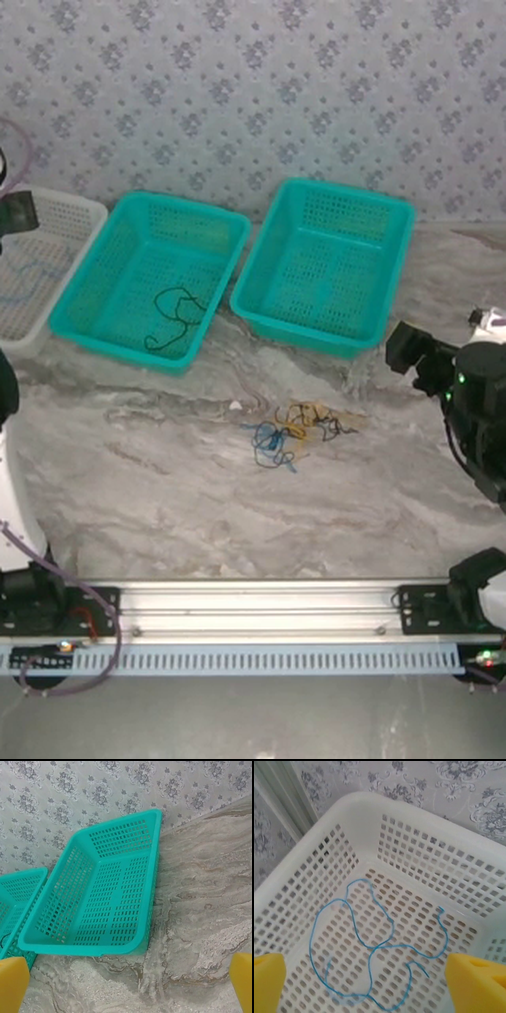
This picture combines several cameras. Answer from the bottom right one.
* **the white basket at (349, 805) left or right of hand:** Left.
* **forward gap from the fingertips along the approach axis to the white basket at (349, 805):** 0.18 m.
